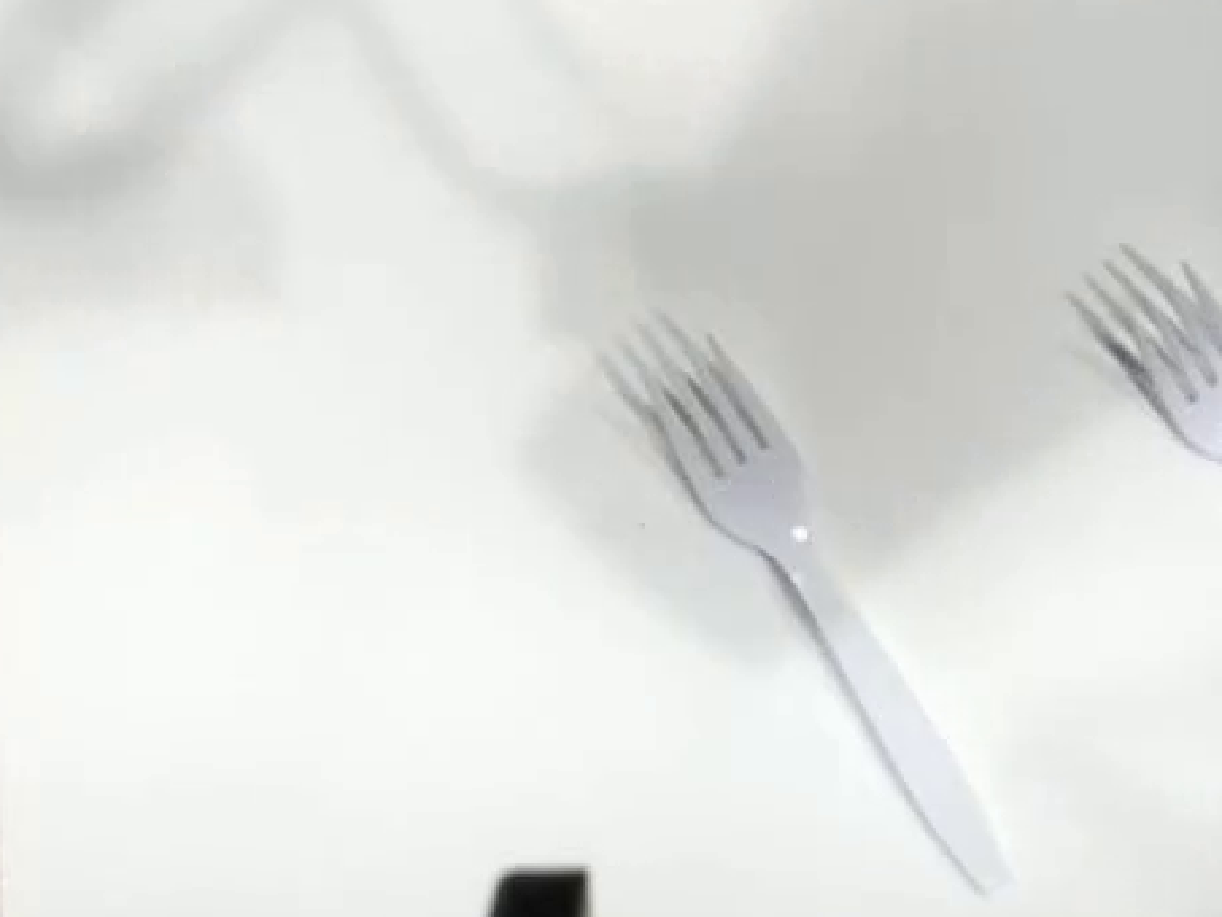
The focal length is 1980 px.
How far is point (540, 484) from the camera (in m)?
0.455
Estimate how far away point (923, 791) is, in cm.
49.4
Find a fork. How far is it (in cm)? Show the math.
Location: (713, 424)
Endpoints: (640, 327), (978, 798)
Span in pixels = sqrt((978 - 640)^2 + (798 - 327)^2) = 580 px
Physical span ≈ 14.4 cm
Distance = focal length * physical span / span in pixels = 1980 * 14.4 / 580 = 49.2 cm
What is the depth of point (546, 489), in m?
0.455
